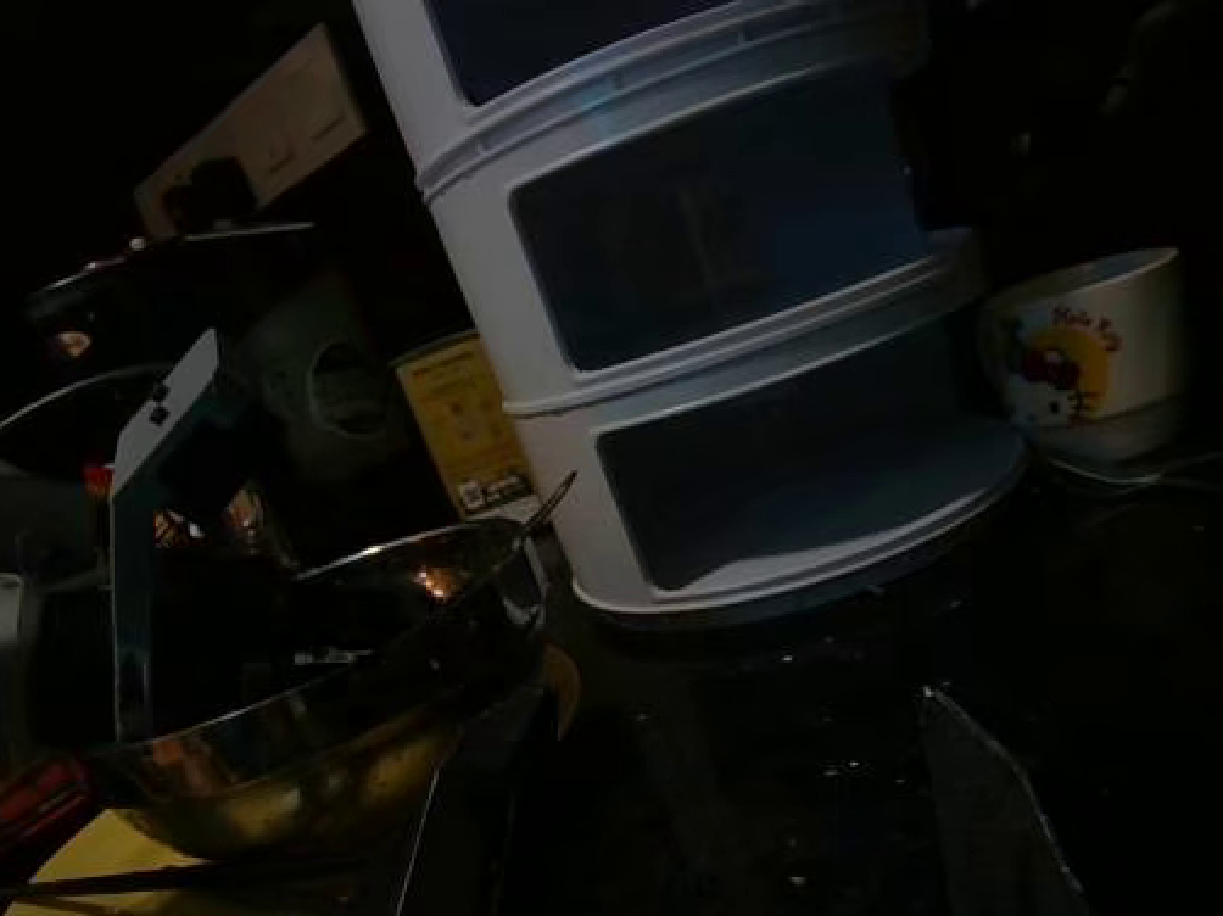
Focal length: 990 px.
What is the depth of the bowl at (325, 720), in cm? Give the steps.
Physical size ≈ 13.7 cm
Edges: (179, 847), (530, 545)
Size in the image = sqrt((530 - 179)^2 + (847 - 545)^2) = 463 px
Depth = focal length * physical size / size in the image = 990 * 13.7 / 463 = 29.3 cm
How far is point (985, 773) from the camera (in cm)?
8.9
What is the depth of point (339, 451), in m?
0.653
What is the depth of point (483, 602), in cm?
29.1
